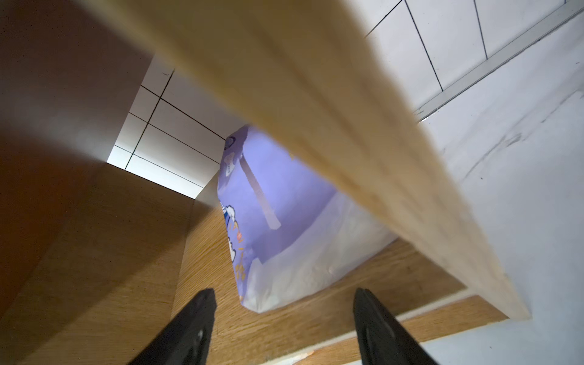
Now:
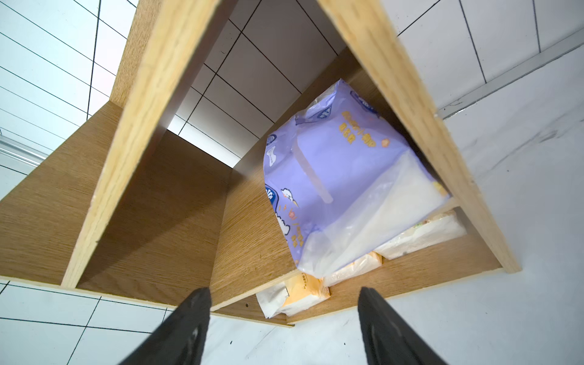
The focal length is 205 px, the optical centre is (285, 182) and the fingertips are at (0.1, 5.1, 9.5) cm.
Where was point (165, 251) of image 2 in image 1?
[95, 330]
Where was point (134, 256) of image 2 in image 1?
[43, 350]
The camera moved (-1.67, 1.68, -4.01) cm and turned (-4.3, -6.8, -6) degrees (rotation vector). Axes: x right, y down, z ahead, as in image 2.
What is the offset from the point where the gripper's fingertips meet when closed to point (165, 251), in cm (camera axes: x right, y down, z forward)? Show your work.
In image 1: (95, 330)
Lens distortion: small
With the camera's turn undone = (95, 330) rotated by (4.3, 6.8, 6) degrees = (131, 279)
Parallax in x = 131 - 165 = -34 px
Pixels from centre = 131 - 285 = -154 px
Depth = (focal length * move right - pixels from centre * move ahead) / parallax = (205 * (-1.67) - (-154) * (-4.01)) / (-34) = (-342.35 - 617.54) / (-34) = -959.89 / (-34) = 28.2 cm
Right of the camera: about -16.5 cm
Down from the camera: about 8.8 cm
Offset = (right, down, depth) - fingertips = (-16.5, 8.8, 28.2) - (0.1, 5.1, 9.5) = (-16.6, 3.7, 18.7) cm
Between the fingers? no
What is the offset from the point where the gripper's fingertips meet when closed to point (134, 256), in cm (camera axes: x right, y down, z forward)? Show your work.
In image 1: (43, 350)
Lens distortion: small
With the camera's turn undone = (43, 350) rotated by (4.3, 6.8, 6) degrees = (91, 288)
Parallax in x = 91 - 134 = -43 px
Pixels from centre = 91 - 285 = -194 px
Depth = (focal length * move right - pixels from centre * move ahead) / parallax = (205 * (-1.67) - (-194) * (-4.01)) / (-43) = (-342.35 - 777.94) / (-43) = -1120.29 / (-43) = 26.1 cm
Right of the camera: about -19.3 cm
Down from the camera: about 8.8 cm
Offset = (right, down, depth) - fingertips = (-19.3, 8.8, 26.1) - (0.1, 5.1, 9.5) = (-19.4, 3.7, 16.6) cm
Between the fingers? no
